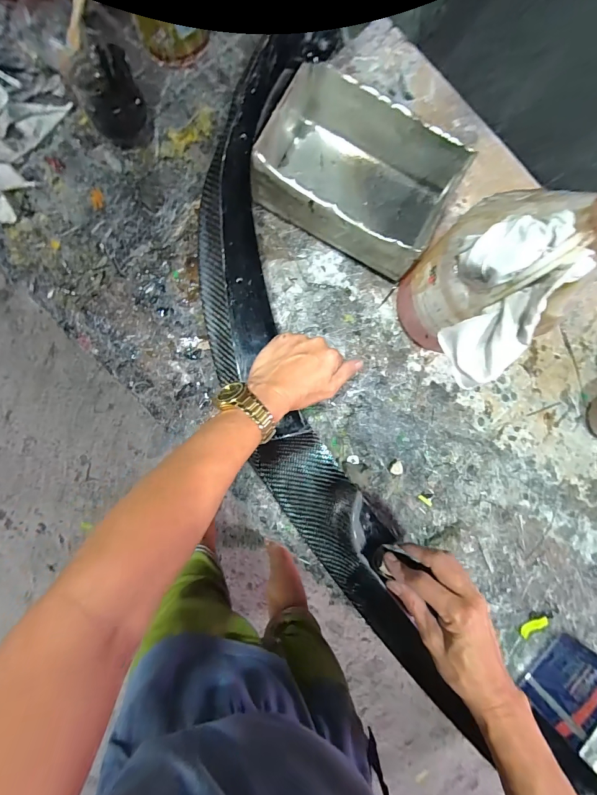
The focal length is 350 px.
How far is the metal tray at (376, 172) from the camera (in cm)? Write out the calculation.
Edges: (269, 118), (443, 216)
Physical span ≈ 27.6 cm
Span in pixels = √((443 − 269)² + (216 − 118)²) = 200 px
Distance = focal length × physical span / span in pixels = 350 × 27.6 / 200 = 48.3 cm
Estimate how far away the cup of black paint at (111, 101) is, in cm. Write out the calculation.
Edges: (88, 46), (130, 147)
Physical span ≈ 14.8 cm
Span in pixels = √((130 − 88)² + (147 − 46)²) = 109 px
Distance = focal length × physical span / span in pixels = 350 × 14.8 / 109 = 47.5 cm
